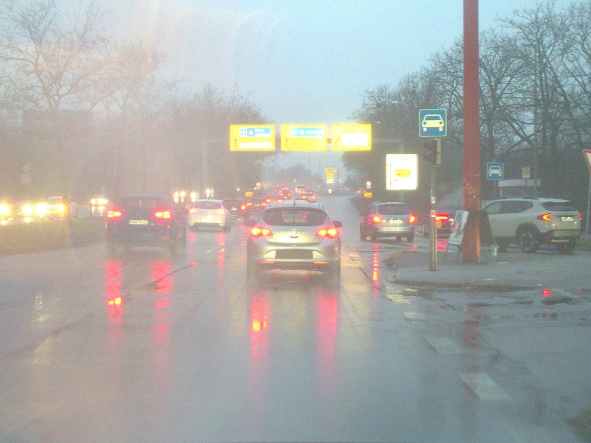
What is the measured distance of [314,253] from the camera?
2284 centimetres

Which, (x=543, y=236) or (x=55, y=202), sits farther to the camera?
(x=55, y=202)

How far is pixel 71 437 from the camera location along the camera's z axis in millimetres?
8092

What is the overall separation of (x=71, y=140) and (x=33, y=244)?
26816 millimetres

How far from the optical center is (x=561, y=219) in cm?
3597

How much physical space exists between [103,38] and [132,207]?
27.6 metres

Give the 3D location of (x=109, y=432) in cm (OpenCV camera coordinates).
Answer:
(-120, 135, 816)

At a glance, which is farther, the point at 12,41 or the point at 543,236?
the point at 12,41

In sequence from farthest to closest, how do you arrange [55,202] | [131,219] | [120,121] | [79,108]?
[55,202] > [120,121] > [79,108] > [131,219]

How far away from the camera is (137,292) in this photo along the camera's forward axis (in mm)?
32278

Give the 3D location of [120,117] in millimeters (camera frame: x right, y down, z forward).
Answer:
(-9968, -5882, 72132)

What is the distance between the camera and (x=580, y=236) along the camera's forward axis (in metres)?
36.1

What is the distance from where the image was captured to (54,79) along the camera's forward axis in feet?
195

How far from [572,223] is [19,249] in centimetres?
1538

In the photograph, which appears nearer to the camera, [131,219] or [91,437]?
[91,437]

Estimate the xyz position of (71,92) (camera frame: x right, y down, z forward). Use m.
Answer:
(-10.51, -6.04, 59.43)

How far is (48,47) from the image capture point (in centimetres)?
5913

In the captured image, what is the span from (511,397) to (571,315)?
3065 cm

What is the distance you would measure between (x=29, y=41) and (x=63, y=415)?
171 feet

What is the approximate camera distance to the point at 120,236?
3269cm

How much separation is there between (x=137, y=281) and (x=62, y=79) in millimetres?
29011

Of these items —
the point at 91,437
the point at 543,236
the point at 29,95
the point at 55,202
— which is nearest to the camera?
the point at 91,437

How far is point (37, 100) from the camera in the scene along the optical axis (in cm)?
6345
